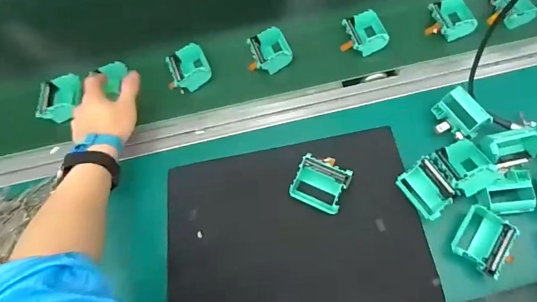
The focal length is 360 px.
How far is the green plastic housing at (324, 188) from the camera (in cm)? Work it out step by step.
Opposite edges: (298, 165), (348, 186)
Actual size ~ 7.6 cm
Size in pixels = sqrt((348 - 298)**2 + (186 - 165)**2) = 54 px
Distance = focal length * actual size / size in pixels = 360 * 7.6 / 54 = 50.7 cm
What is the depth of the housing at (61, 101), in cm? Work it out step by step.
Opposite edges: (59, 76), (59, 123)
Actual size ~ 8.1 cm
Size in pixels = 123 - 76 = 47 px
Distance = focal length * actual size / size in pixels = 360 * 8.1 / 47 = 62.0 cm
